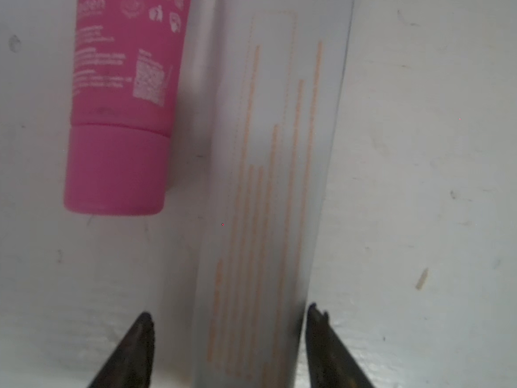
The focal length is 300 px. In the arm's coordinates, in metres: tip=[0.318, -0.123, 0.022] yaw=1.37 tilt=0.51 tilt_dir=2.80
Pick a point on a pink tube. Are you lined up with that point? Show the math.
Pink tube: pixel (125, 79)
Going straight down, the gripper lands at: (223, 305)
Offset right in the image ~ -0.030 m
Offset up in the image ~ 0.071 m
Image right, in the arm's axes = (cos(yaw), sin(yaw)) = (cos(1.37), sin(1.37)) = (0.199, 0.980)
Image up, in the arm's axes = (-sin(yaw), cos(yaw)) = (-0.980, 0.199)
Move = offset right * image right + offset up * image up = -0.030 * (0.199, 0.980) + 0.071 * (-0.980, 0.199) = (-0.076, -0.015) m
New position = tip + move = (0.318, -0.123) + (-0.076, -0.015) = (0.242, -0.138) m
Distance to move = sqrt((-0.076)**2 + (-0.015)**2) = 0.077 m
Lined up (within 0.02 m)? 0.077 >= 0.02, so no
